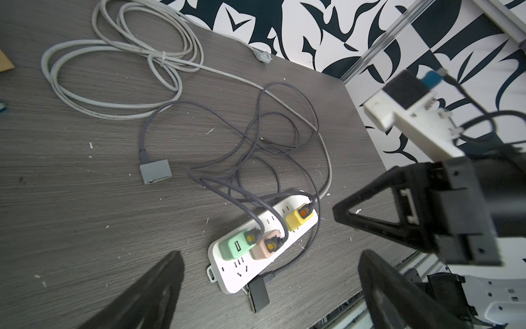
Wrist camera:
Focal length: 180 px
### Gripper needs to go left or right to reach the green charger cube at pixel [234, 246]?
left

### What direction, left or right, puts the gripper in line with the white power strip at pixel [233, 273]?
left

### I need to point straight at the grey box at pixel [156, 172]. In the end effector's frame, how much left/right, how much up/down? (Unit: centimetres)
left 18 cm / down 6 cm

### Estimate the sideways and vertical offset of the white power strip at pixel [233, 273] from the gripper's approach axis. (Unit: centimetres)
left 5 cm / down 18 cm

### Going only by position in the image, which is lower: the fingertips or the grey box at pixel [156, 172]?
the fingertips

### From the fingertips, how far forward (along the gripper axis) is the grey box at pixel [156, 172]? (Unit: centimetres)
approx. 19 cm

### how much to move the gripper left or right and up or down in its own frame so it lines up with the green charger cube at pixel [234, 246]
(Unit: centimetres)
left 5 cm / down 12 cm

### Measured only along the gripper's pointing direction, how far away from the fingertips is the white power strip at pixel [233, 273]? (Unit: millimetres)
approx. 110 mm

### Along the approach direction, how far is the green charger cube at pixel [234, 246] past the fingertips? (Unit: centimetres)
approx. 11 cm

